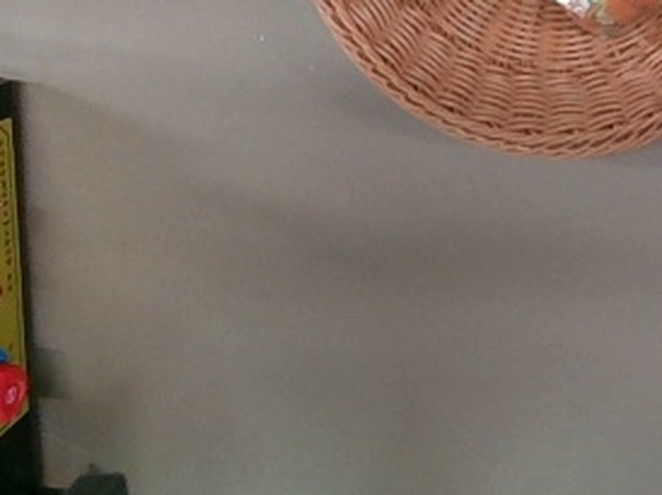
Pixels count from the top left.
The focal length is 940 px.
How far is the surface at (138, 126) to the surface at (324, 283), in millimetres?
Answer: 163 millimetres
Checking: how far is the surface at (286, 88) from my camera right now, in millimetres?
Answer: 610 millimetres
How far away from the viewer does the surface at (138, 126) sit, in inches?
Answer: 25.7 inches
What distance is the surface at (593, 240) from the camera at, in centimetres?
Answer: 58.7 centimetres
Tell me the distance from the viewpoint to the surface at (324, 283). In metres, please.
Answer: 0.657 metres
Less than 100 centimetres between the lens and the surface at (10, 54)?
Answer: yes
